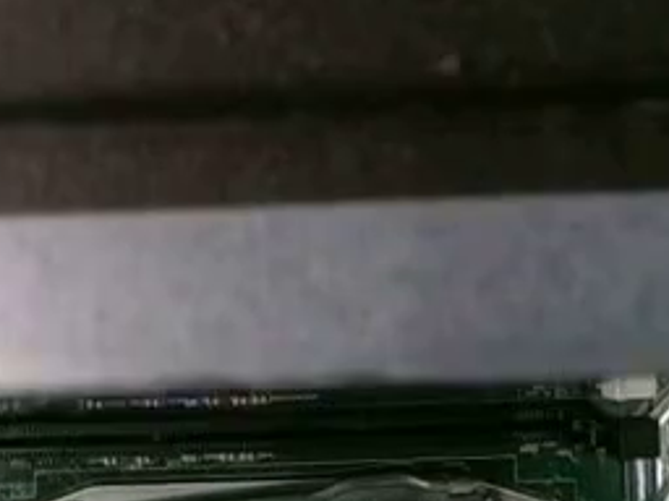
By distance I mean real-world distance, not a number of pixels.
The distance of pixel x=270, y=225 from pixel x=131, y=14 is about 1 centimeter.
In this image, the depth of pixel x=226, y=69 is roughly 4 centimeters.
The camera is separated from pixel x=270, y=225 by 4 centimeters.
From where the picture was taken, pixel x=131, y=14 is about 4 centimeters away.
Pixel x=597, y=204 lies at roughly 4 centimeters from the camera.
